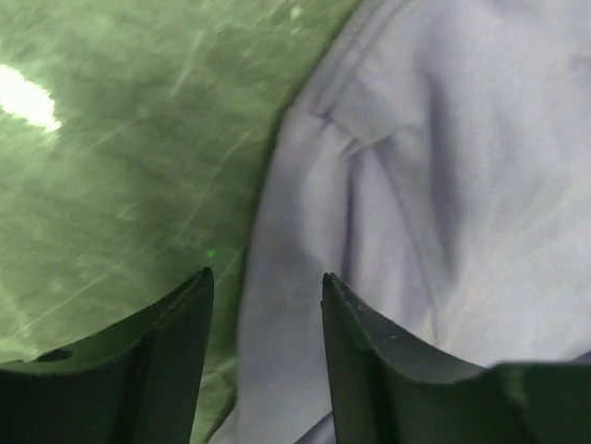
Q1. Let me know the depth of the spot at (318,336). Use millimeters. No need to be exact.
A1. approximately 182 millimetres

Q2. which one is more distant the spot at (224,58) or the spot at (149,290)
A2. the spot at (149,290)

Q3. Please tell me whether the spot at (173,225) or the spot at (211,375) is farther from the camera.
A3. the spot at (211,375)

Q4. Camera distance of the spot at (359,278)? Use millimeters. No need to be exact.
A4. approximately 174 millimetres

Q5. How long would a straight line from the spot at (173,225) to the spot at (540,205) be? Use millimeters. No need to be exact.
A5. approximately 163 millimetres

